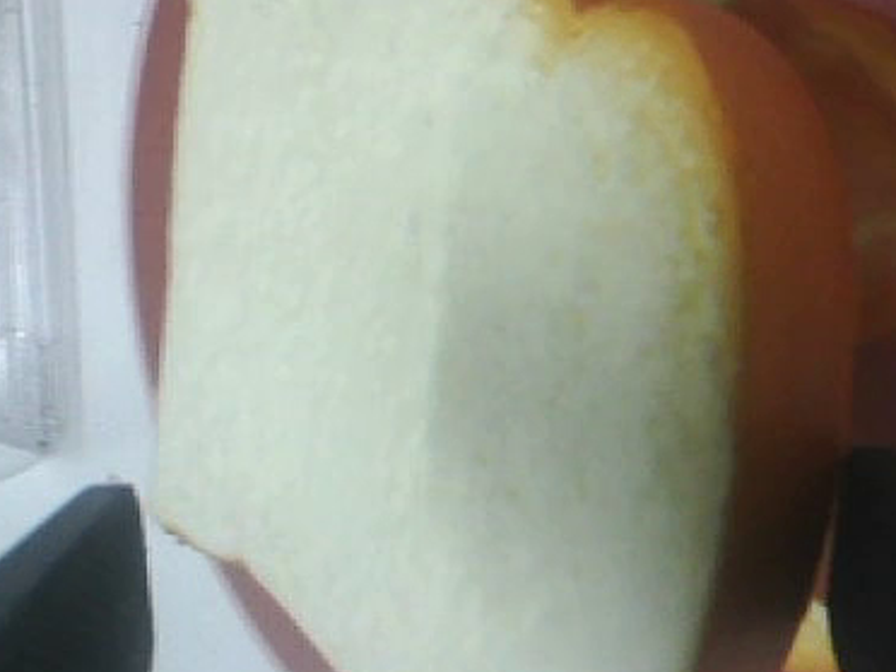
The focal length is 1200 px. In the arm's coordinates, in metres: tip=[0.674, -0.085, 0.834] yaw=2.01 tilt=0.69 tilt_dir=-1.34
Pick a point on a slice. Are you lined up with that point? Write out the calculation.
Slice: at (507, 345)
Spot straight below the gripper: (469, 555)
Error right in the picture ≈ 0.010 m
Error up in the picture ≈ 0.025 m
Picture right, in the arm's axes = (cos(yaw), sin(yaw)) = (cos(2.01), sin(2.01)) = (-0.425, 0.905)
Picture up, in the arm's axes = (-sin(yaw), cos(yaw)) = (-0.905, -0.425)
Move = error right × picture right + error up × picture up = 0.010 × (-0.425, 0.905) + 0.025 × (-0.905, -0.425) = (-0.027, -0.002) m
New position = tip + move = (0.674, -0.085) + (-0.027, -0.002) = (0.647, -0.087) m
Length of the move = √((-0.027)² + (-0.002)²) = 0.027 m
Lined up (within 0.02 m)? 0.027 ≥ 0.02, so no
